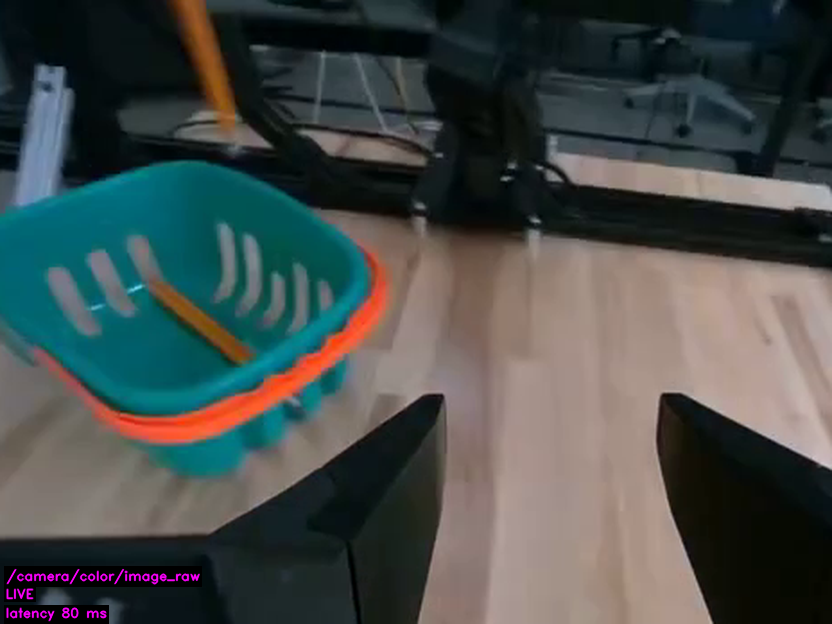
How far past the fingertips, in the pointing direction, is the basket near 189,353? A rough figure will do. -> about 26 cm
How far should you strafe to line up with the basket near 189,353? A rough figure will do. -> 22 cm to the left
